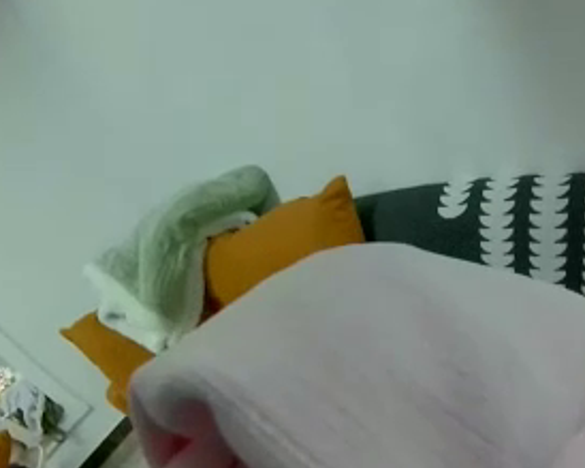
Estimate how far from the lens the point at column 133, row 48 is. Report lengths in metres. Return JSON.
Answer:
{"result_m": 0.852}
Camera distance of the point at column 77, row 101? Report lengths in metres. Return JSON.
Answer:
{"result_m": 1.213}
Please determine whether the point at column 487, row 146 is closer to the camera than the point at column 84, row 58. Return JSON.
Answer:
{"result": true}
